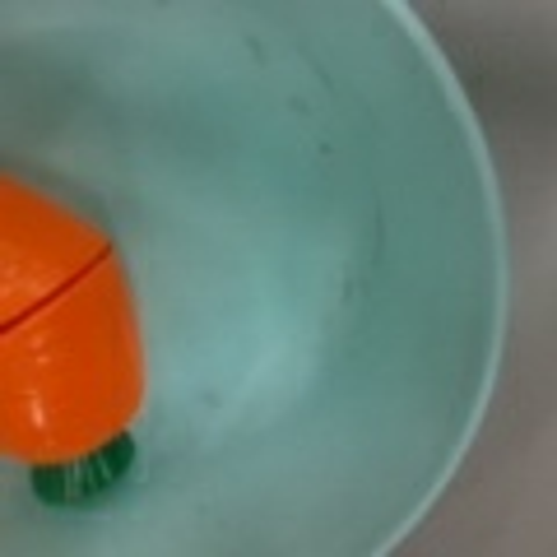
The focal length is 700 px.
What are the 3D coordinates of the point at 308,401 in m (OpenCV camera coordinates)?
(0.002, 0.021, 0.147)

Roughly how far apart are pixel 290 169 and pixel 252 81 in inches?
0.70

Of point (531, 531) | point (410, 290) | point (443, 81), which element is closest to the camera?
point (443, 81)

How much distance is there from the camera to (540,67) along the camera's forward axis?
14.1 centimetres

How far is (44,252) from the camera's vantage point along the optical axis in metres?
0.12

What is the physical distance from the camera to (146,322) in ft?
0.50

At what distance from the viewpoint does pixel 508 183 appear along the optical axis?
14.9 centimetres

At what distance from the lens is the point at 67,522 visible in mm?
143

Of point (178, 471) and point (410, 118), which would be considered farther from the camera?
point (178, 471)

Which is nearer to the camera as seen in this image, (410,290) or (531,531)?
(410,290)

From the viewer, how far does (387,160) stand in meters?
0.12

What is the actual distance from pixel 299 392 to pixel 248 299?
0.075 ft

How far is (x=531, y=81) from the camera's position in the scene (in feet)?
0.47

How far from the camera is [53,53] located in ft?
0.43

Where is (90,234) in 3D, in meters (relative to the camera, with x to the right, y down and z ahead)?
(-0.038, -0.012, 0.126)

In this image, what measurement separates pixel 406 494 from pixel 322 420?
0.092 feet

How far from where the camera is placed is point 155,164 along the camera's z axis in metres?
0.14

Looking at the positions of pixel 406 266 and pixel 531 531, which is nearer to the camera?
pixel 406 266

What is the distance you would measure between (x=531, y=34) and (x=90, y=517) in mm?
130

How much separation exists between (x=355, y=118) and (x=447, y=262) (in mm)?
30

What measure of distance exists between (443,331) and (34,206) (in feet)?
0.24

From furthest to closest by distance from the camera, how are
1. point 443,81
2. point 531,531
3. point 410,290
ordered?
point 531,531, point 410,290, point 443,81

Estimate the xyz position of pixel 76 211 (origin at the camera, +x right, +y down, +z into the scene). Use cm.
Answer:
(-4.5, -1.8, 14.3)
